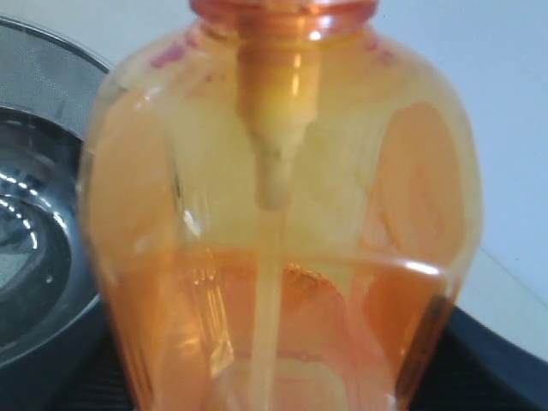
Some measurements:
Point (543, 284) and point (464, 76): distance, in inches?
~8.4 inches
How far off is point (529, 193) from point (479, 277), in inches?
~3.4 inches
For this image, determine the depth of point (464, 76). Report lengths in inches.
~13.1 inches
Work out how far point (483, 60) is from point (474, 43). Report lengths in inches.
~0.6 inches
